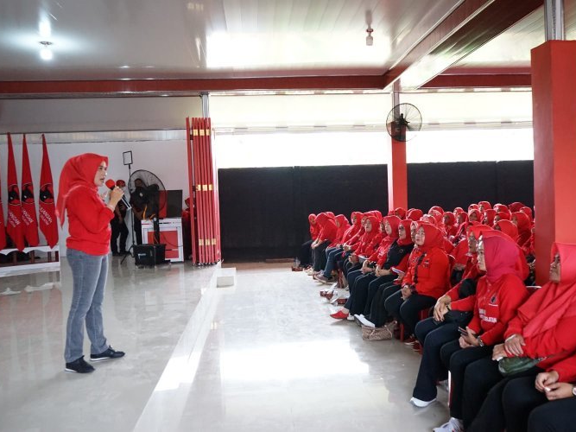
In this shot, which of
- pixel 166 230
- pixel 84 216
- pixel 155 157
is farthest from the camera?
pixel 155 157

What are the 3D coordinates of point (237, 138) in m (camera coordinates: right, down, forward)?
(-1.00, -1.54, 9.56)

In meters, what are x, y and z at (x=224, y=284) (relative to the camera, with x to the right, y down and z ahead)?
(-0.90, 0.98, 6.85)

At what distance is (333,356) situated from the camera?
367 cm

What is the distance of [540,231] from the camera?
328 cm

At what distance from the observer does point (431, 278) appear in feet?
11.6

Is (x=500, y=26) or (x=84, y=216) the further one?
(x=500, y=26)

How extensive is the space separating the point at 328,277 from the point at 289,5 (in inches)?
140

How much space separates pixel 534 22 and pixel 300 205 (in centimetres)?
535

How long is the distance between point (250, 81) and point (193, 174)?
5.60 feet

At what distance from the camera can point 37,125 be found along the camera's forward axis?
30.0ft

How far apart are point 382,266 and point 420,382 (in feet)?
5.87

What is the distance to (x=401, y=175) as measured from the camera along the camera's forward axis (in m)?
7.54

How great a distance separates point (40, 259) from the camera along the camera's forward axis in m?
8.59

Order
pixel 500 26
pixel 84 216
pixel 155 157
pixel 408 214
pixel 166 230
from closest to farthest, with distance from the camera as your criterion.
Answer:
1. pixel 84 216
2. pixel 500 26
3. pixel 408 214
4. pixel 166 230
5. pixel 155 157

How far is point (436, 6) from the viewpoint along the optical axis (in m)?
4.80

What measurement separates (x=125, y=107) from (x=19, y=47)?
10.5 ft

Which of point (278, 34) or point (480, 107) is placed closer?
point (278, 34)

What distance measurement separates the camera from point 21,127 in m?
9.14

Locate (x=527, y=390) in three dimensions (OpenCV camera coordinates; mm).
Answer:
(981, 714, 1932)

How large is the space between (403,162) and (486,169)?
3.15 meters

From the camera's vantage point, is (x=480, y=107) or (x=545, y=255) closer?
(x=545, y=255)

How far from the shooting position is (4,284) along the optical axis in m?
6.43
